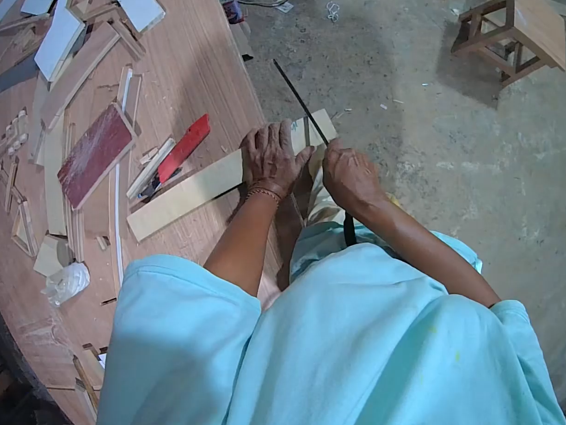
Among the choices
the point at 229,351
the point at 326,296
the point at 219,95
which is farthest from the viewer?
the point at 219,95

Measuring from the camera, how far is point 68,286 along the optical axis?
462 mm

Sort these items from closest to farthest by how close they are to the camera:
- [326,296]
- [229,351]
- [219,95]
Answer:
[229,351] < [326,296] < [219,95]

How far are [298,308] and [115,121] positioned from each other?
1.531ft

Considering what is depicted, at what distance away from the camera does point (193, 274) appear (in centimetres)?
23.1

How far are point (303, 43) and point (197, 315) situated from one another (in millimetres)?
1243

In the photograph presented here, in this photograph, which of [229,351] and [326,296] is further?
[326,296]

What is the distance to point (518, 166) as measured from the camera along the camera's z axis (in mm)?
1112

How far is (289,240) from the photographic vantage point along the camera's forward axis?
1.591 ft

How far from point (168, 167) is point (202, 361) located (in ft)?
1.208

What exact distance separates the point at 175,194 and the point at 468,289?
46.3 cm

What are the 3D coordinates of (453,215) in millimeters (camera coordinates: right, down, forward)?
(813, 3, 1192)

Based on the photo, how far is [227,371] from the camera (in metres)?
0.168

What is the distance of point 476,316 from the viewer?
20.4 centimetres

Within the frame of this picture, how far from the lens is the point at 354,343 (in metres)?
0.169

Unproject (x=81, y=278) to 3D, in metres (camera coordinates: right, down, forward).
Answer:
(-0.450, 0.135, 0.503)

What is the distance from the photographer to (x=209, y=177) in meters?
0.464

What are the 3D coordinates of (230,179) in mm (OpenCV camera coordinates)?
(-87, -54, 460)

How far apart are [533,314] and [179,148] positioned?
2.172 metres

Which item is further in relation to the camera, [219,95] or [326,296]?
[219,95]

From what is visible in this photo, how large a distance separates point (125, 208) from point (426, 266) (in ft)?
1.700

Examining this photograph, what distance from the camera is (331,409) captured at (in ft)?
0.415
